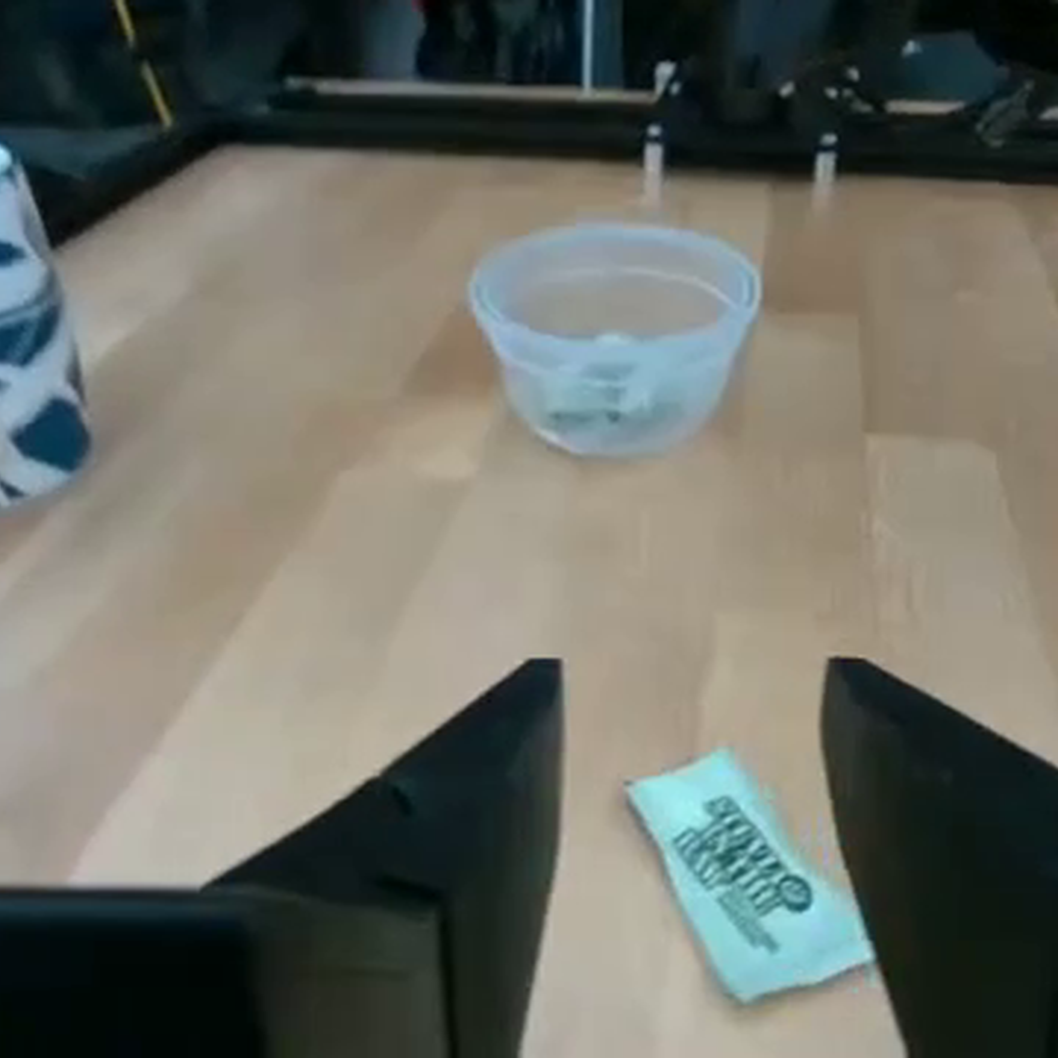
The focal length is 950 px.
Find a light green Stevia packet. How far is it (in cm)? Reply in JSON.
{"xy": [774, 924], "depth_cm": 20.7}
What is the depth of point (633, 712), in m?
0.258
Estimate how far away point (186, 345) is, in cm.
42.8
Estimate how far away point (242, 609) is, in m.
0.291
